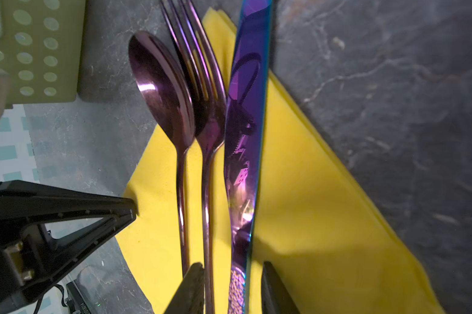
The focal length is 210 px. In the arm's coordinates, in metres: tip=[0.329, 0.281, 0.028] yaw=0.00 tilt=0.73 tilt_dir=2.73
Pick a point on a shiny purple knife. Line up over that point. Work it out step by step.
Shiny purple knife: at (246, 94)
Going straight down, the gripper lands at: (240, 267)
Offset right in the image ~ 0.003 m
Offset up in the image ~ 0.076 m
Image right, in the arm's axes = (cos(yaw), sin(yaw)) = (cos(0.00), sin(0.00)) = (1.000, 0.000)
Image up, in the arm's axes = (-sin(yaw), cos(yaw)) = (0.000, 1.000)
Move = offset right * image right + offset up * image up = 0.003 * (1.000, 0.000) + 0.076 * (0.000, 1.000) = (0.003, 0.076) m
Goal = tip + move = (0.329, 0.281) + (0.003, 0.076) = (0.332, 0.357) m
Length of the move = sqrt(0.003**2 + 0.076**2) = 0.076 m
Lined up already (within 0.02 m)? 0.076 >= 0.02, so no
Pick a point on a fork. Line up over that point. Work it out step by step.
Fork: at (193, 50)
Going straight down, the gripper lands at: (240, 267)
Offset right in the image ~ -0.024 m
Offset up in the image ~ 0.096 m
Image right, in the arm's axes = (cos(yaw), sin(yaw)) = (cos(0.00), sin(0.00)) = (1.000, 0.000)
Image up, in the arm's axes = (-sin(yaw), cos(yaw)) = (0.000, 1.000)
Move = offset right * image right + offset up * image up = -0.024 * (1.000, 0.000) + 0.096 * (0.000, 1.000) = (-0.024, 0.096) m
Goal = tip + move = (0.329, 0.281) + (-0.024, 0.096) = (0.305, 0.377) m
Length of the move = sqrt((-0.024)**2 + 0.096**2) = 0.099 m
Lined up already (within 0.02 m)? 0.099 >= 0.02, so no
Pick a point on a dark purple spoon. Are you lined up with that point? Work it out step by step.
Dark purple spoon: at (157, 71)
Going straight down, the gripper lands at: (240, 267)
Offset right in the image ~ -0.033 m
Offset up in the image ~ 0.086 m
Image right, in the arm's axes = (cos(yaw), sin(yaw)) = (cos(0.00), sin(0.00)) = (1.000, 0.000)
Image up, in the arm's axes = (-sin(yaw), cos(yaw)) = (0.000, 1.000)
Move = offset right * image right + offset up * image up = -0.033 * (1.000, 0.000) + 0.086 * (0.000, 1.000) = (-0.033, 0.086) m
Goal = tip + move = (0.329, 0.281) + (-0.033, 0.086) = (0.296, 0.367) m
Length of the move = sqrt((-0.033)**2 + 0.086**2) = 0.092 m
Lined up (within 0.02 m)? 0.092 >= 0.02, so no
